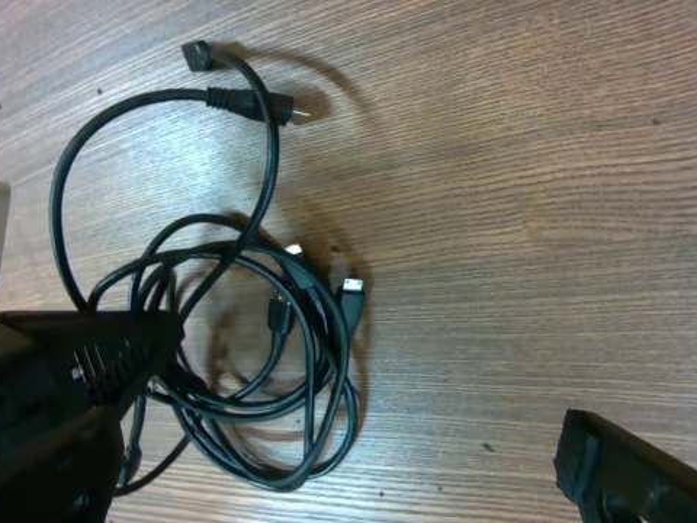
Checking: how far is the spot at pixel (452, 430) from the spot at pixel (67, 404), in inches?
7.4 in.
Let me check the distance from the spot at pixel (339, 493) to the spot at pixel (208, 34). Answer in inches.
11.3 in.
Relative to the camera, is the spot at pixel (375, 394) nearer than the spot at pixel (70, 260)? Return a boolean.
True
Does the spot at pixel (208, 34) lie farther from the camera than the spot at pixel (67, 404)? Return a boolean.
True
21 in: is the spot at pixel (671, 398) farther than that from the camera? Return a boolean.
False
Report the depth value at the spot at pixel (339, 493). Answer in inches.
11.7 in.
Along the viewing direction, how far away is the spot at pixel (452, 430), in inches?
10.1 in.
